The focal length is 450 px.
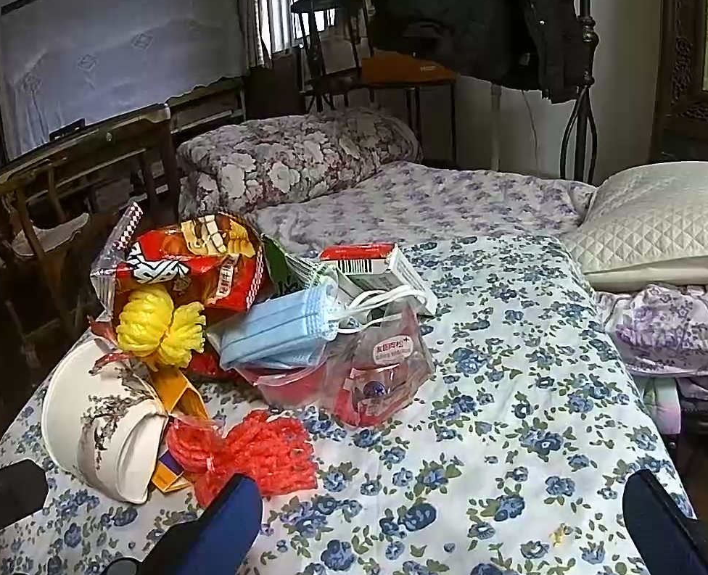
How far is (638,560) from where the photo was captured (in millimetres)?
133

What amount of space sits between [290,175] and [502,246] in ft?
3.425

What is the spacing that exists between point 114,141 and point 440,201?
4.709 feet

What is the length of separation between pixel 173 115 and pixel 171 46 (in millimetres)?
556

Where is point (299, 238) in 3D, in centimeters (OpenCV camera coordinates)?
(-12.9, -11.5, 105.0)

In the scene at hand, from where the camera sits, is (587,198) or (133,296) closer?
(133,296)

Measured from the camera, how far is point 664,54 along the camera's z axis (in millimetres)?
886

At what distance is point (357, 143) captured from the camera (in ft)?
4.976

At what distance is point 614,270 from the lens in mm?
514

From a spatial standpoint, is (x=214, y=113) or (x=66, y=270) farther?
(x=214, y=113)

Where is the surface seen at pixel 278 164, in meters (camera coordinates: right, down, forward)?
(-0.245, -0.384, 1.350)

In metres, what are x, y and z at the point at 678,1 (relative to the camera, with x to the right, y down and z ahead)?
(0.797, -0.838, 0.789)

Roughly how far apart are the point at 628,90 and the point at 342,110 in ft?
3.520

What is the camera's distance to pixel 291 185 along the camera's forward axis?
1.370 meters

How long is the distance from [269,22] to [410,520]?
3332 millimetres

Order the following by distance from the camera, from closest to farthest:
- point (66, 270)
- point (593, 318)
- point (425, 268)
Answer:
point (593, 318) → point (425, 268) → point (66, 270)

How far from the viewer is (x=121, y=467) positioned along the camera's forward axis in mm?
197

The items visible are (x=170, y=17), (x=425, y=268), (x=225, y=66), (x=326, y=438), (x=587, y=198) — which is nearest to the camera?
(x=326, y=438)

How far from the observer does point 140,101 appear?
9.322 feet

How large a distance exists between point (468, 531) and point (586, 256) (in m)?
0.489

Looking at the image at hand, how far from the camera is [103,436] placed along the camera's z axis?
7.88 inches

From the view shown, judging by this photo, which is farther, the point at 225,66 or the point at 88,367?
the point at 225,66

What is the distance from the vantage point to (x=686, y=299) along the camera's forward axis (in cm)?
41.3
